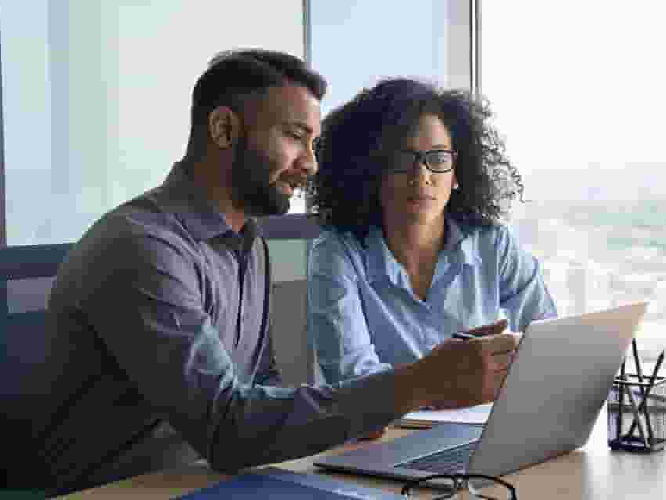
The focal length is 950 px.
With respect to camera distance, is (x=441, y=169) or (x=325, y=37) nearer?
(x=441, y=169)

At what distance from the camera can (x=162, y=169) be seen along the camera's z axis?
271 cm

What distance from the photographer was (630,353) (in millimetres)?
1678

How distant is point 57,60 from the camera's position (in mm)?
2356

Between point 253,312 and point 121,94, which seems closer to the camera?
point 253,312

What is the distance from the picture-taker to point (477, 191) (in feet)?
8.61

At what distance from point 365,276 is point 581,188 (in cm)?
126

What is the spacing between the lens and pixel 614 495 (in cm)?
127

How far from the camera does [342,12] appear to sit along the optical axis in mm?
3418

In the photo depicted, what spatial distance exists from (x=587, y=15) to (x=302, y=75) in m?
1.75

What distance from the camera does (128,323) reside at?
148 cm

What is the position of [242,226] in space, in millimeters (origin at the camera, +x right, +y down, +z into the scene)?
(-179, -45, 1882)

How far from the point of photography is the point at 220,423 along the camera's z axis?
4.54 feet

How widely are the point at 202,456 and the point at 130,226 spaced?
0.41m

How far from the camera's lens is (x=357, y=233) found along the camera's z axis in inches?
96.1

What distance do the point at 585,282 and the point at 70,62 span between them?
1.89 metres

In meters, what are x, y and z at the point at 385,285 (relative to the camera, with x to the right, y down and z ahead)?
(0.13, 0.09, 2.34)

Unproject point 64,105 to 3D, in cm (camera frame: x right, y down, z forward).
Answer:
(-67, -36, 237)

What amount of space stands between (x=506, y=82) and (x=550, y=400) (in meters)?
2.28

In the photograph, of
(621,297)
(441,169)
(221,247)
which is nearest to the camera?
(221,247)

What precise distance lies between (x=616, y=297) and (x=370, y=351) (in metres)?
1.39

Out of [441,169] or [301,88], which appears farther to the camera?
[441,169]

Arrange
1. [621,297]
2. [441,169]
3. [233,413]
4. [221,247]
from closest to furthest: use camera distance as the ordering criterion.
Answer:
[233,413], [221,247], [441,169], [621,297]
